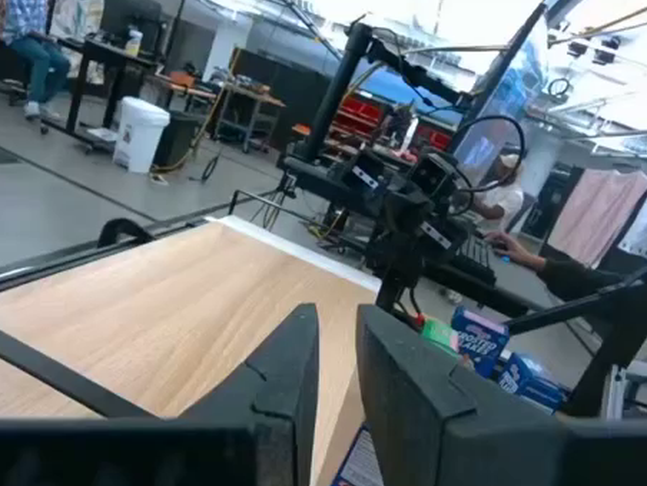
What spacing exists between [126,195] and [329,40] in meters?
2.587

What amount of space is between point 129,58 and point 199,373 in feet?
13.885

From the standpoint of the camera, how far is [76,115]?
4.093 m

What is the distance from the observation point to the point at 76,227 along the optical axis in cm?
264.5

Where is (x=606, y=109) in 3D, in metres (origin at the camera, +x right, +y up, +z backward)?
(2.534, 1.199, -4.287)

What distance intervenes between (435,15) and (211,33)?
231.5 cm

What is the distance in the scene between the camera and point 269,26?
477.4cm

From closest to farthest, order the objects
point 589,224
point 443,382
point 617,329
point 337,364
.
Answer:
point 443,382 → point 337,364 → point 617,329 → point 589,224

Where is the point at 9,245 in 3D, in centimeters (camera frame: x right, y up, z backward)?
(-154.8, -1.4, -217.9)

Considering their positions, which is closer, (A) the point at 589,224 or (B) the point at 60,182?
(B) the point at 60,182

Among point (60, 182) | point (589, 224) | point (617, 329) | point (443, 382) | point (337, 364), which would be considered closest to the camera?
point (443, 382)

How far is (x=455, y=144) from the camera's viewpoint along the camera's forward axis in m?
1.045

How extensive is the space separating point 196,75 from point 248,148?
0.936 m

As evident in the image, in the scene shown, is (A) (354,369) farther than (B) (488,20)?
No

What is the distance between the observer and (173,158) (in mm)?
4367

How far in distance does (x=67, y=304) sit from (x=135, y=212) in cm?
310.9

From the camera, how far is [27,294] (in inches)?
10.01

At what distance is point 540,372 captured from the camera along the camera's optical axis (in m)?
0.521

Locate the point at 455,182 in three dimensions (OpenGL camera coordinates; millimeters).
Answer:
(195, 89, -698)

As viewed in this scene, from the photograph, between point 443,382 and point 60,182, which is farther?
point 60,182

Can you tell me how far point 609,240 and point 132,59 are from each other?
4.635 meters

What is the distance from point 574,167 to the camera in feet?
15.392

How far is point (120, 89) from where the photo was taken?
4.151 metres
